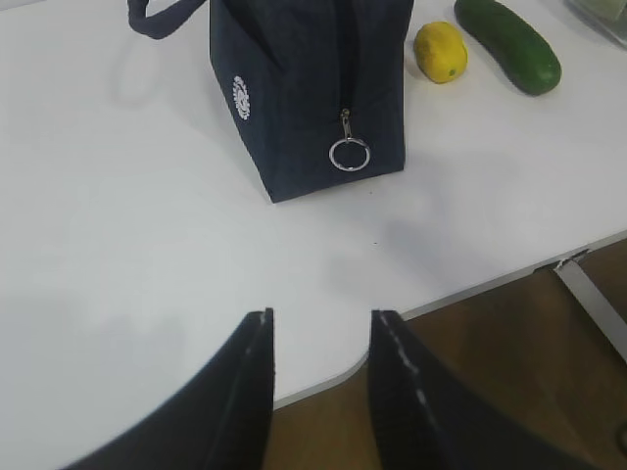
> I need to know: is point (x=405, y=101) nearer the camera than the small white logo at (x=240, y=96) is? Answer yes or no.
no
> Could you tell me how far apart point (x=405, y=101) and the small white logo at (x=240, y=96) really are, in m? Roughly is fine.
0.20
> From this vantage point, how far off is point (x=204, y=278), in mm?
418
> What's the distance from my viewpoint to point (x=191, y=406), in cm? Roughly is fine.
8
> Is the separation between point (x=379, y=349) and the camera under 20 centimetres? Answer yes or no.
yes
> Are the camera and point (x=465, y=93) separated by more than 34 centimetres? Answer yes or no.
yes
